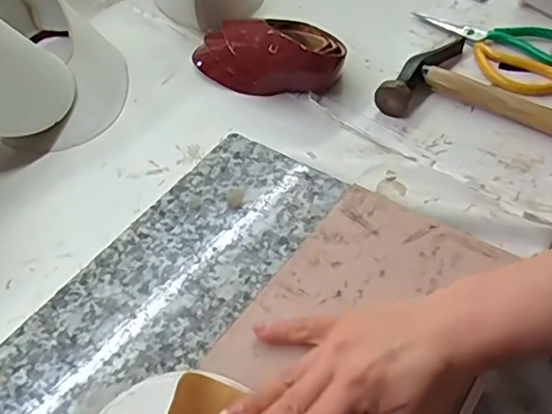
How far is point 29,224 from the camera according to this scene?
490 mm

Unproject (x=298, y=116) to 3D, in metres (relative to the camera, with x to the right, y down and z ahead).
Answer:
(0.023, -0.092, 0.562)

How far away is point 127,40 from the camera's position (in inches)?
26.40

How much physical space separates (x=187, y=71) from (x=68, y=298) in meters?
0.316

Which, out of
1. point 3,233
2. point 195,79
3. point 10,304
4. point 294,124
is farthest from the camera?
point 195,79

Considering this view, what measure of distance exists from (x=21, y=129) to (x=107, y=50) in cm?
16.3

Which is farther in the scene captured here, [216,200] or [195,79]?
[195,79]

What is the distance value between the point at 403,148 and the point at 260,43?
187 mm

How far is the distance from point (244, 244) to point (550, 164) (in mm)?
282

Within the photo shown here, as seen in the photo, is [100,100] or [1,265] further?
[100,100]

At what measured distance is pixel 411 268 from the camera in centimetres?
40.1

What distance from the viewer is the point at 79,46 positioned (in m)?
0.619

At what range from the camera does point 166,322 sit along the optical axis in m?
0.388

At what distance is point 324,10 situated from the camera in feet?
2.314

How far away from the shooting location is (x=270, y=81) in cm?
57.4

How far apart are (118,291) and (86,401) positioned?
8.2cm

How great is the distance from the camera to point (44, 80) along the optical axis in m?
0.567

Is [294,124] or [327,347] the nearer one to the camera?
[327,347]

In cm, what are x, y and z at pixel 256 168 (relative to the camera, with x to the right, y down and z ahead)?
(-1.7, -3.4, 48.2)

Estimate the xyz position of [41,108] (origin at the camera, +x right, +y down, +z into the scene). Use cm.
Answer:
(-23.7, -9.9, 55.6)

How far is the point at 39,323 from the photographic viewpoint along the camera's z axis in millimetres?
395

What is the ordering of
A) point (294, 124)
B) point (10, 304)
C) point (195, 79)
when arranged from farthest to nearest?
point (195, 79)
point (294, 124)
point (10, 304)

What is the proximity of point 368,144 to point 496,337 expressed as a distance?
0.257 meters
